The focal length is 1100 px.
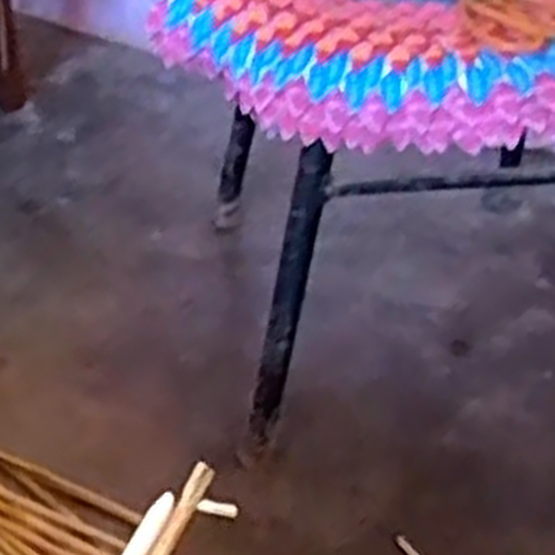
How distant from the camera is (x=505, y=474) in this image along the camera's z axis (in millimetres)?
984

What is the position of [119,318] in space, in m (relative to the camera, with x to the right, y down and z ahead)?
(-0.153, 0.040, 1.059)

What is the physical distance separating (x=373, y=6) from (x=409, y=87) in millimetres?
66

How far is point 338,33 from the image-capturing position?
2.400 feet

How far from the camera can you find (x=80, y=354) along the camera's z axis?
1053 mm

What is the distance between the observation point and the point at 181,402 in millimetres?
1044

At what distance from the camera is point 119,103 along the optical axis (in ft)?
4.444

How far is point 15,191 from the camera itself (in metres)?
1.288

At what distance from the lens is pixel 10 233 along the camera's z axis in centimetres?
122.3

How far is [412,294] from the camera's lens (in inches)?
47.15

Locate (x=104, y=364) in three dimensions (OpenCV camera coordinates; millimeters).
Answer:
(-167, 85, 1051)

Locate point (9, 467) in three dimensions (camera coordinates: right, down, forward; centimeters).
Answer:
(-23.6, 16.7, 94.7)

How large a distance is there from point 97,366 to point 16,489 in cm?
16.2

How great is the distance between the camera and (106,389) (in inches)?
41.25

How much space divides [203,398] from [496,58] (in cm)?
46.4
